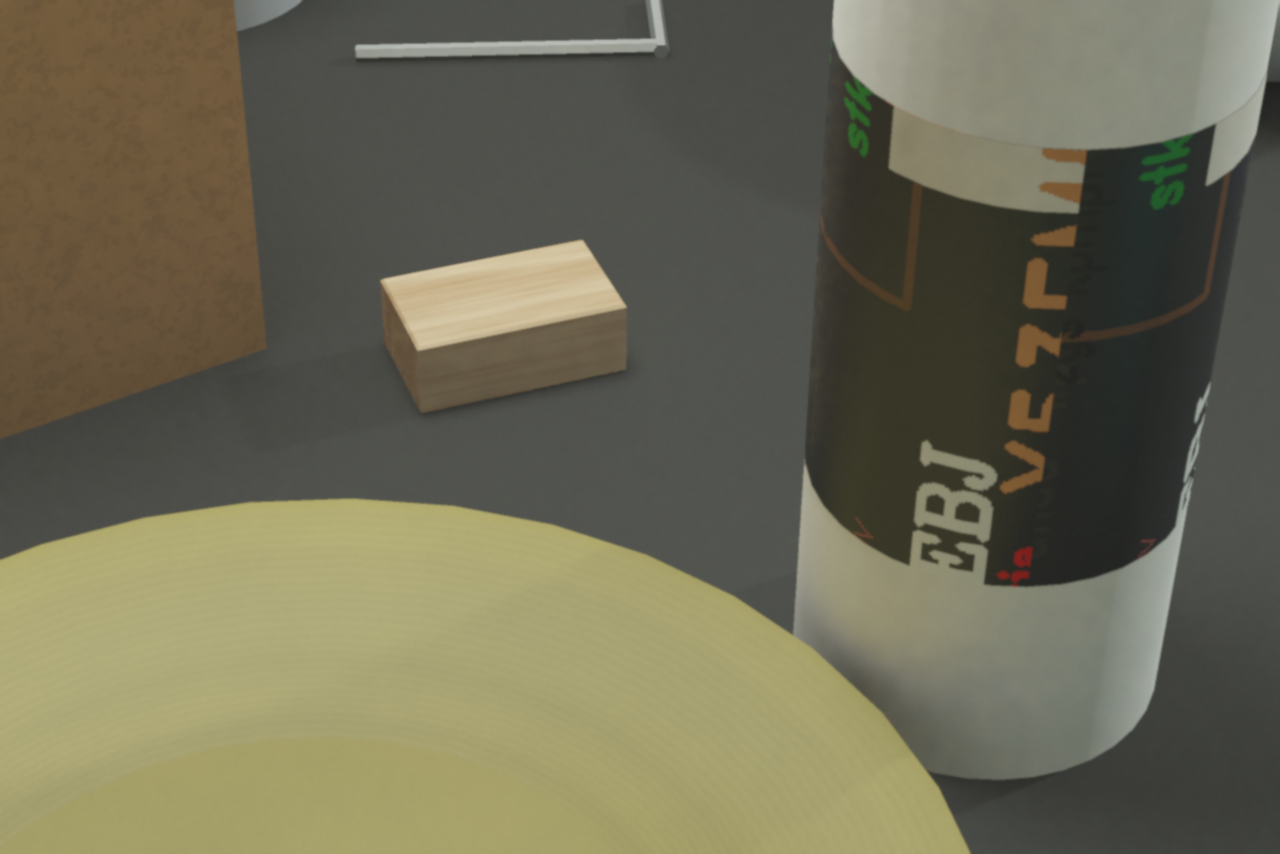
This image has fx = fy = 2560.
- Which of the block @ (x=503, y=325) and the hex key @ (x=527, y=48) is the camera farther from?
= hex key
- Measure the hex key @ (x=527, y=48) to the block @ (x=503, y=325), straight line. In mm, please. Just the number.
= 128
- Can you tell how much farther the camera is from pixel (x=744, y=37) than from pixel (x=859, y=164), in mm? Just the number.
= 240
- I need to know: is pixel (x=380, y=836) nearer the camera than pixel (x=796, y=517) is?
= yes
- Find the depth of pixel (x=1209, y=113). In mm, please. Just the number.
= 336
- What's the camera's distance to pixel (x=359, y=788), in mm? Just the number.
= 393
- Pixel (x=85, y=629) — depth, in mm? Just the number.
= 408
